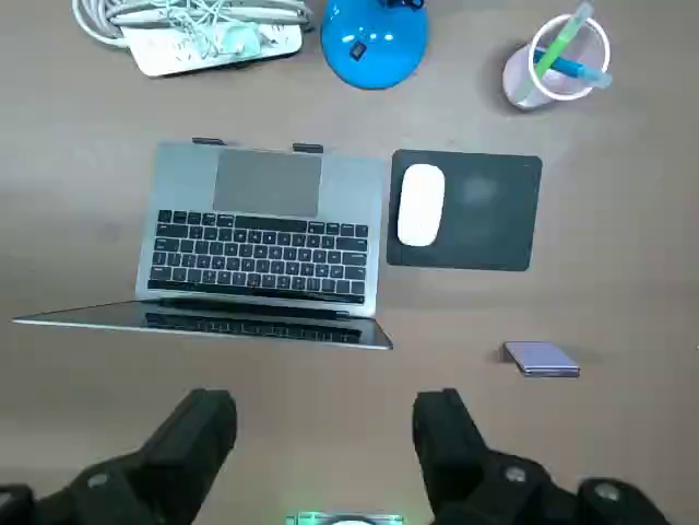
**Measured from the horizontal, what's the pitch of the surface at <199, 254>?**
20°

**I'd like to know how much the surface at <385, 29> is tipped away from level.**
12°

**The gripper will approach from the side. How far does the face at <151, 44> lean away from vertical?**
62°

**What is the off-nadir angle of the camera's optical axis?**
11°

